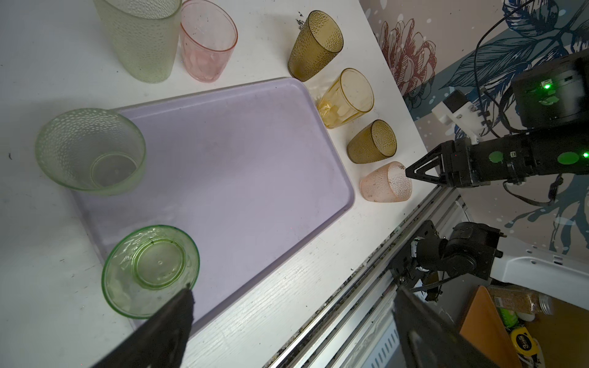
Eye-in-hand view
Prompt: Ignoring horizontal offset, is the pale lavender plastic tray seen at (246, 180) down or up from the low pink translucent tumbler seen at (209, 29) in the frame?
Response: down

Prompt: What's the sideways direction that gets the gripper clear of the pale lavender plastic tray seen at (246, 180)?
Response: right

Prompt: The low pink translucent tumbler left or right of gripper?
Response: left

